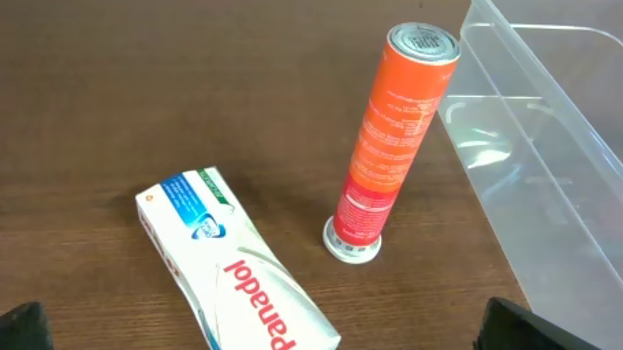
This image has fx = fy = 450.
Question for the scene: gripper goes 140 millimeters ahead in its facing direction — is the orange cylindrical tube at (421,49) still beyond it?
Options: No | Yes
No
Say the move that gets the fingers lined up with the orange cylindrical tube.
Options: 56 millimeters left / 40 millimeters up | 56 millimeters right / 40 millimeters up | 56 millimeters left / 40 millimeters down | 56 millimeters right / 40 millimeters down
56 millimeters right / 40 millimeters up
